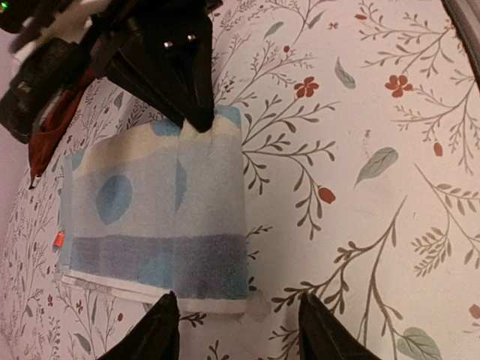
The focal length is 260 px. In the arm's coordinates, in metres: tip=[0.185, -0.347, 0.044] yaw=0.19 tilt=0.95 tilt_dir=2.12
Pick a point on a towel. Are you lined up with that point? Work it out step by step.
Towel: at (152, 213)
Going straight down, the gripper lands at: (271, 300)
Offset right in the image ≈ -0.081 m
Offset up in the image ≈ 0.055 m
Image right, in the arm's axes = (cos(yaw), sin(yaw)) = (cos(0.19), sin(0.19)) = (0.982, 0.189)
Image up, in the arm's axes = (-sin(yaw), cos(yaw)) = (-0.189, 0.982)
Move = offset right × image right + offset up × image up = -0.081 × (0.982, 0.189) + 0.055 × (-0.189, 0.982) = (-0.090, 0.039) m
Goal = tip + move = (0.185, -0.347) + (-0.090, 0.039) = (0.095, -0.308) m
Length of the move = √((-0.090)² + 0.039²) = 0.098 m
Lined up (within 0.02 m)? 0.098 ≥ 0.02, so no
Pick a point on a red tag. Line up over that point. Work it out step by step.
Red tag: at (61, 236)
Going straight down, the gripper lands at: (271, 300)
Offset right in the image ≈ -0.232 m
Offset up in the image ≈ 0.043 m
Image right, in the arm's axes = (cos(yaw), sin(yaw)) = (cos(0.19), sin(0.19)) = (0.982, 0.189)
Image up, in the arm's axes = (-sin(yaw), cos(yaw)) = (-0.189, 0.982)
Move = offset right × image right + offset up × image up = -0.232 × (0.982, 0.189) + 0.043 × (-0.189, 0.982) = (-0.236, -0.002) m
Goal = tip + move = (0.185, -0.347) + (-0.236, -0.002) = (-0.051, -0.349) m
Length of the move = √((-0.236)² + (-0.002)²) = 0.236 m
Lined up to begin with (within 0.02 m)? 0.236 ≥ 0.02, so no
